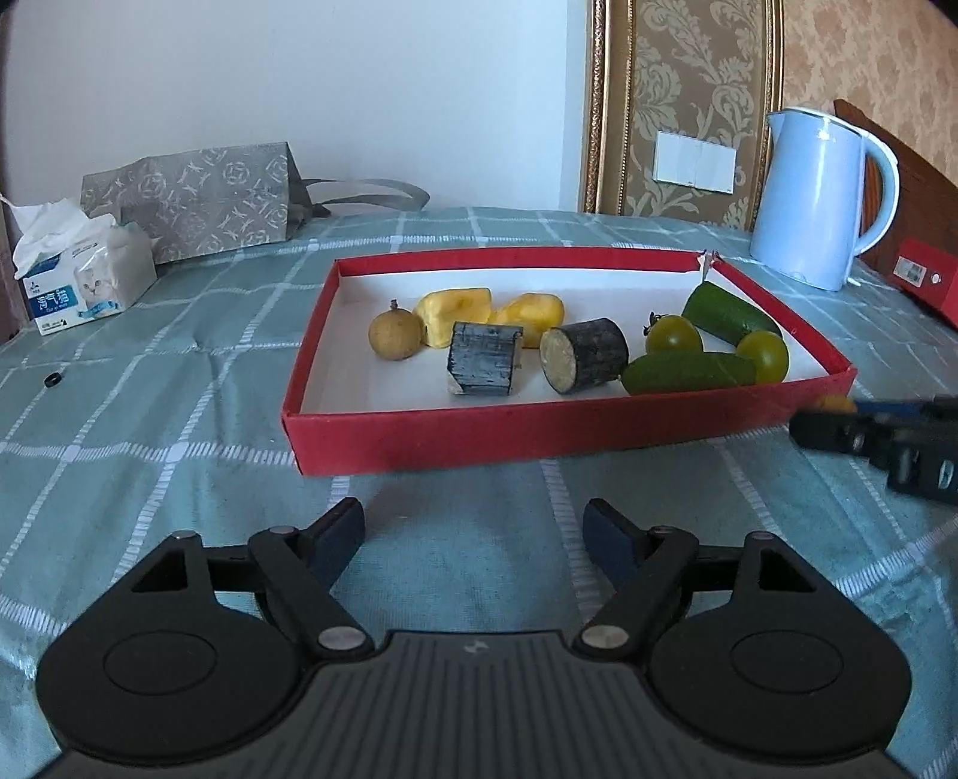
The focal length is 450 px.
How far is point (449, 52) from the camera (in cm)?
58.2
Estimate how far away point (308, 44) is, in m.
0.54
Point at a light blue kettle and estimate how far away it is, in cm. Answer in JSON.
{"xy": [806, 236], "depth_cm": 42.6}
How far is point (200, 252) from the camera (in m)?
0.41
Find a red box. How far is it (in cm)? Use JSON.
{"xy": [360, 439], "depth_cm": 16.8}
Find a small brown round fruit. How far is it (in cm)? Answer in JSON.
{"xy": [397, 328], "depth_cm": 23.8}
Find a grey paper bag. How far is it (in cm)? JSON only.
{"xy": [208, 201], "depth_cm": 40.7}
